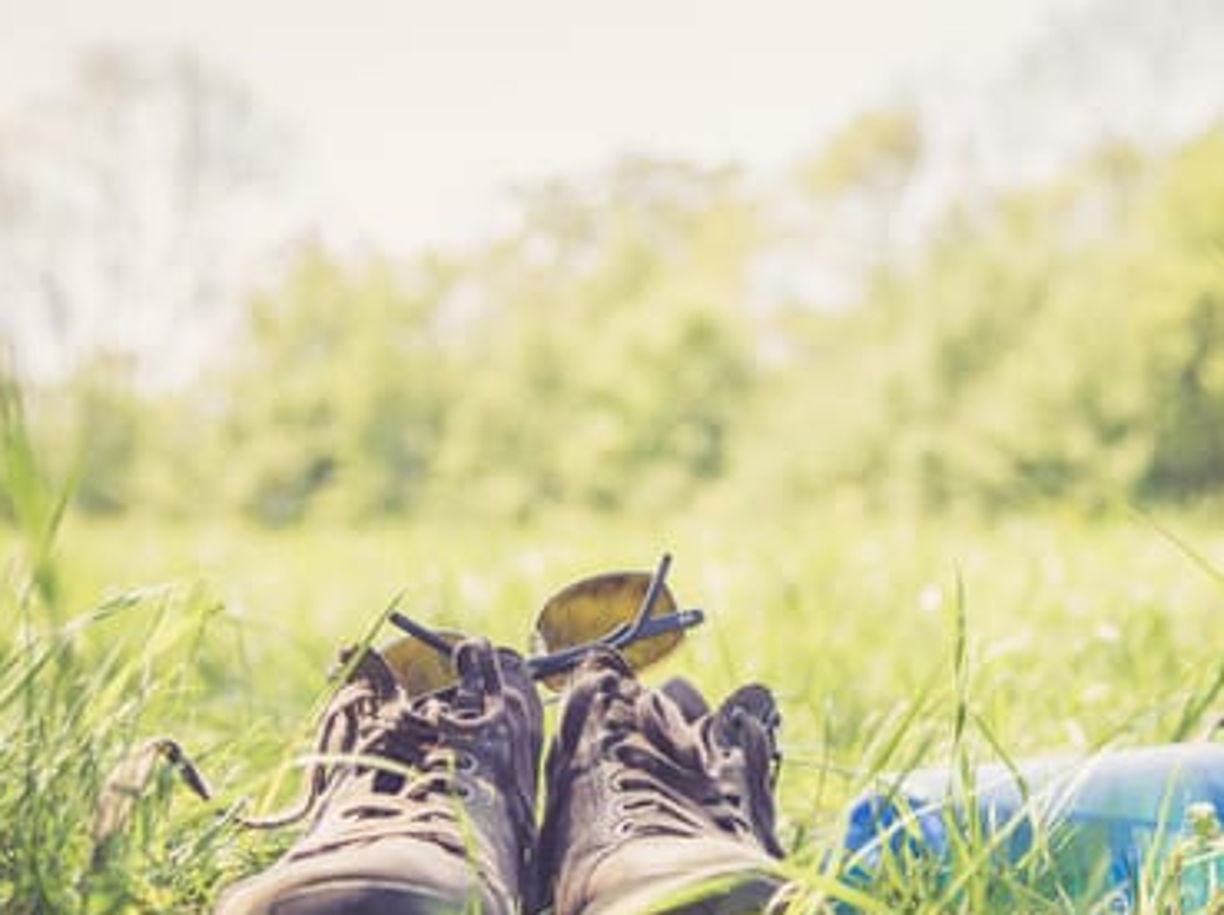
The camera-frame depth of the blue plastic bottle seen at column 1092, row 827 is 75.1 centimetres.
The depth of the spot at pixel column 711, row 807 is 69.4 centimetres.
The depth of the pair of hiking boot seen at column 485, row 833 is 66.5 centimetres.
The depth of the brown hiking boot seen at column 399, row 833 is 62.8 centimetres.
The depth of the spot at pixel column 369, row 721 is 70.9 centimetres.
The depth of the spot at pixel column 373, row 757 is 68.3 centimetres.
